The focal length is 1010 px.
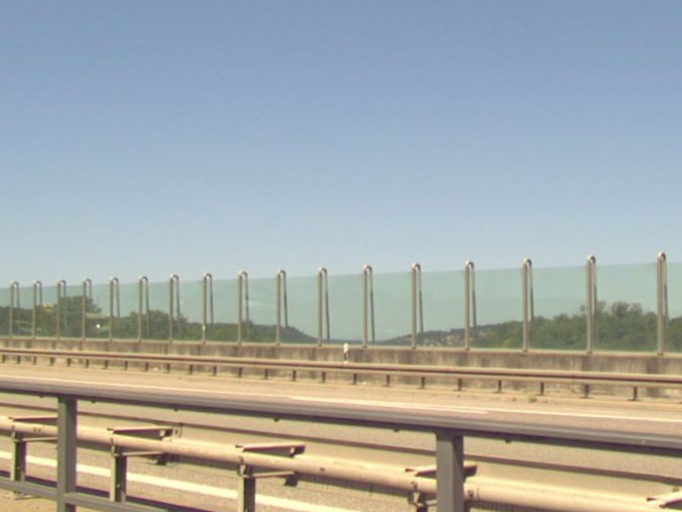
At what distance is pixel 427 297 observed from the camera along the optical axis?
3005 cm

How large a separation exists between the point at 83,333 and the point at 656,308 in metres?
25.6

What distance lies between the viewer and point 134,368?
39581mm

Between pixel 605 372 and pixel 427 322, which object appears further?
pixel 427 322

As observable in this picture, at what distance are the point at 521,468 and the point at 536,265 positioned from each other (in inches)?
662

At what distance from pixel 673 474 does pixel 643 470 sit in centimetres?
50

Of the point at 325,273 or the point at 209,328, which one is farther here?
the point at 209,328

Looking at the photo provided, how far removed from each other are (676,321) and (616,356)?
170cm

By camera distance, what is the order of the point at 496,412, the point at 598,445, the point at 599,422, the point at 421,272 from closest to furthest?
1. the point at 598,445
2. the point at 599,422
3. the point at 496,412
4. the point at 421,272

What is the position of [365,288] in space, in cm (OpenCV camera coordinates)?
(81, 99, 3135)

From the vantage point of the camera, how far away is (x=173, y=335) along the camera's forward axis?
38022 mm

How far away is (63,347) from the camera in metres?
43.2

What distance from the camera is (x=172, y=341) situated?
3803 centimetres

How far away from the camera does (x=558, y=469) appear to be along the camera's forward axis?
36.4ft

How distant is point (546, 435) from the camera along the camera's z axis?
1524 cm

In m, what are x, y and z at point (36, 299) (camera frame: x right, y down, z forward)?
(-13.41, 1.89, 45.25)

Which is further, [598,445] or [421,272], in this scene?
[421,272]

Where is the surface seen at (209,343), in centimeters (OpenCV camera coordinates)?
(-472, 312, 3659)

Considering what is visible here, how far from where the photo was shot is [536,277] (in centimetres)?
2739

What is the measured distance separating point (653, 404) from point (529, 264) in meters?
5.71

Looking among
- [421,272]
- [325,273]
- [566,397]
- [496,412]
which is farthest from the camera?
[325,273]

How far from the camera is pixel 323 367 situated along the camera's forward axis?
101 feet

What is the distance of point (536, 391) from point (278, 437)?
13.9 m
